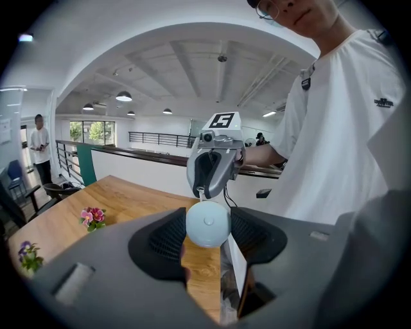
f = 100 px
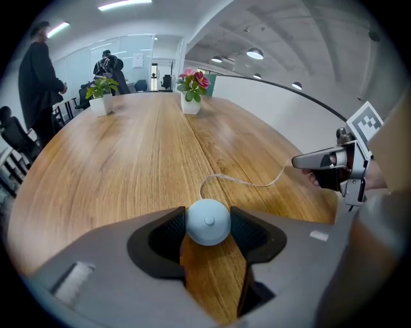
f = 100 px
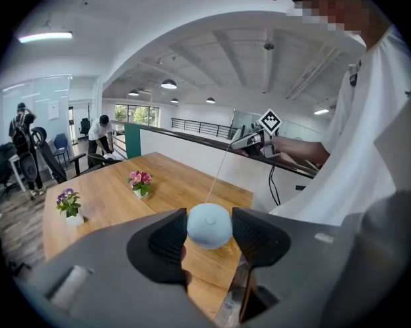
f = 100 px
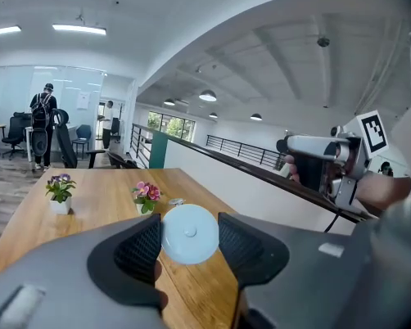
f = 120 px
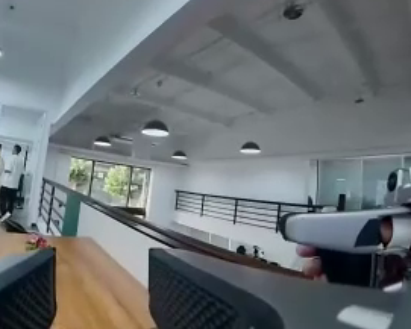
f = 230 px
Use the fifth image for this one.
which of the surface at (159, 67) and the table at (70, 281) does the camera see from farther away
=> That's the surface at (159, 67).
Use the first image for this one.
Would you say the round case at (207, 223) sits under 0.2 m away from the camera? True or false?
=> true
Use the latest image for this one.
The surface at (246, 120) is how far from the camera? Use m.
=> Roughly 7.22 m.
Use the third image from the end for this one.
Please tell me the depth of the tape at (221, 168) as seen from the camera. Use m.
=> About 0.71 m from the camera.
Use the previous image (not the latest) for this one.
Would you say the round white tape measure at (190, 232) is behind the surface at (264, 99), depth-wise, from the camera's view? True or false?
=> false
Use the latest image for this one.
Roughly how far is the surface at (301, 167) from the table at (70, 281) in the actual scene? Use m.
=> Just about 6.31 m.
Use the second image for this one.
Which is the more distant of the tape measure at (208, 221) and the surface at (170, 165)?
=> The surface at (170, 165), it's more distant.
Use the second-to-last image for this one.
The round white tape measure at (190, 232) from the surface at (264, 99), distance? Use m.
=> Roughly 7.05 m.
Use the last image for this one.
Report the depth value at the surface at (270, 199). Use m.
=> I'd estimate 6.70 m.
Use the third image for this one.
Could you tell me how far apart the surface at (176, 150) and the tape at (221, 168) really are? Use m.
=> The distance is about 0.43 m.
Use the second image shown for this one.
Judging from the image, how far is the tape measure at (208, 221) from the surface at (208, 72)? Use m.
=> I get 7.02 m.
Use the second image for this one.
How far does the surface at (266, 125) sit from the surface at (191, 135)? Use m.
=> 0.44 m or so.
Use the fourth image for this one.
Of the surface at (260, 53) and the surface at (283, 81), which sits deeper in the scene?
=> The surface at (283, 81).
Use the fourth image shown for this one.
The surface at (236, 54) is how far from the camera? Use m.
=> It's 2.71 m away.
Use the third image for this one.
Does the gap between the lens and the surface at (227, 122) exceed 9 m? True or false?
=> false
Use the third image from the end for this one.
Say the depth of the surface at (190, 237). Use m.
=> Depth: 0.09 m.
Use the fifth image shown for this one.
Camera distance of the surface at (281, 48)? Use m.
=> Roughly 4.02 m from the viewpoint.
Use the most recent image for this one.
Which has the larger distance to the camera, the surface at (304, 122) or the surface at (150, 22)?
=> The surface at (304, 122) is further.
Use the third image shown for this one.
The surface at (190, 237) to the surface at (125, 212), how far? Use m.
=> They're about 0.46 m apart.
